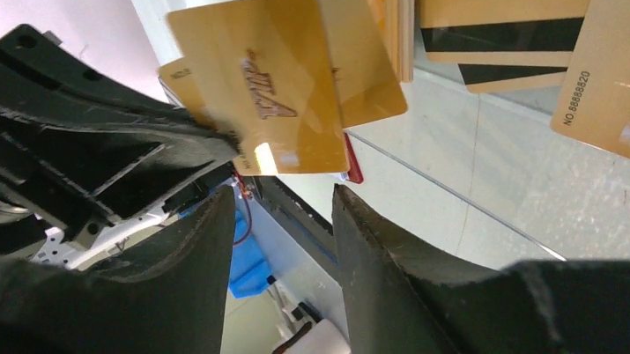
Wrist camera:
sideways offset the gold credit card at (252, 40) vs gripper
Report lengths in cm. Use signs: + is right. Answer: -1.1
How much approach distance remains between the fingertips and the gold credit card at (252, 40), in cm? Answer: 2.9
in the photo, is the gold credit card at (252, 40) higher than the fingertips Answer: yes
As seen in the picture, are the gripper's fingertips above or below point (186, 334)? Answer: above
